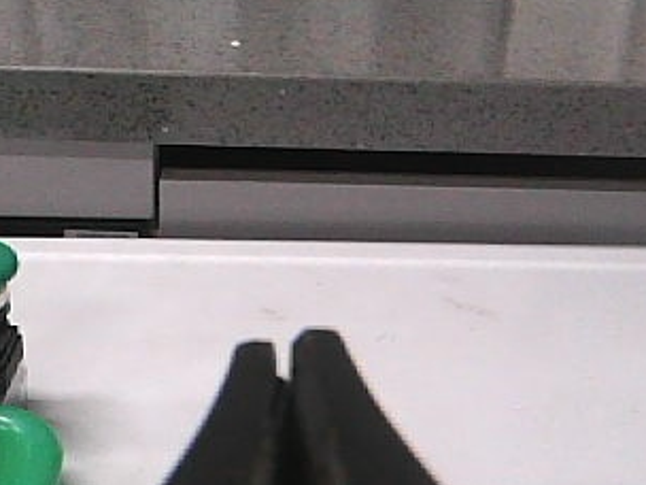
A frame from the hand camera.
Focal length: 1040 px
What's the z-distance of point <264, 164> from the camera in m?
Around 0.573 m.

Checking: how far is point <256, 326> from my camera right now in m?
Around 0.500 m.

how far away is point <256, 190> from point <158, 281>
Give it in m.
Around 0.077 m.

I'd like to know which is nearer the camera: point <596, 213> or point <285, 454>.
Point <285, 454>.

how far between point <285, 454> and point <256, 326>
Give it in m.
Around 0.411 m.

